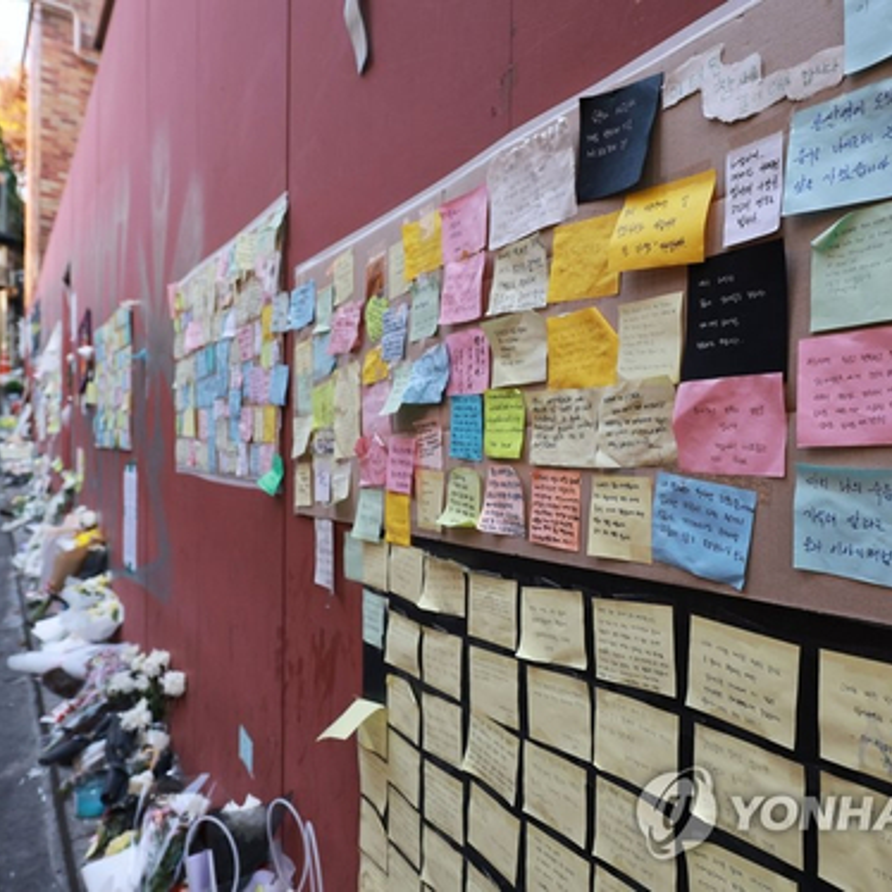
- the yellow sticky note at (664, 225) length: 97 millimeters.
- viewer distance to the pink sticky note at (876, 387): 454 millimeters.
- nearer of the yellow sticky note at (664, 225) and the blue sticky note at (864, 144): The blue sticky note.
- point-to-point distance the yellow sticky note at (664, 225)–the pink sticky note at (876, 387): 192 millimeters.
